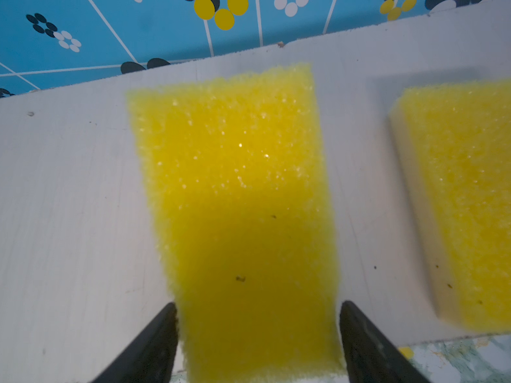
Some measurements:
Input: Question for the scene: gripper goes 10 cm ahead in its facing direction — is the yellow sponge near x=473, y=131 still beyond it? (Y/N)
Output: N.
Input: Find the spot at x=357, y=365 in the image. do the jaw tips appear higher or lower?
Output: Higher.
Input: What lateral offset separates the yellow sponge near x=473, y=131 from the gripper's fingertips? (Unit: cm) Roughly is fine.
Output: right: 11
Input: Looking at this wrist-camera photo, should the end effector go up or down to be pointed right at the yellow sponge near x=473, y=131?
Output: up
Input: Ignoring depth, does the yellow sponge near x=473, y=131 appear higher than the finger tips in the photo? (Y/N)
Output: Y.
